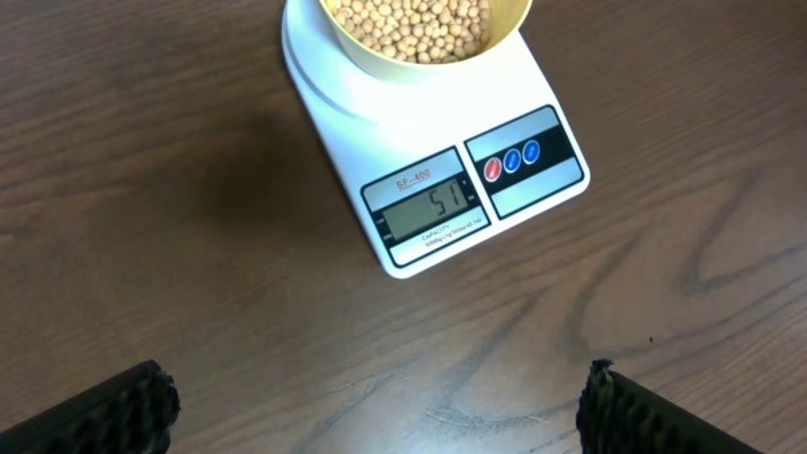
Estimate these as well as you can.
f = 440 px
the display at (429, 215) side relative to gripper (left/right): Right.
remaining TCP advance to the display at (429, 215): 0.18 m.
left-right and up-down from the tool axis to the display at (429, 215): 0.03 m right / 0.03 m down.
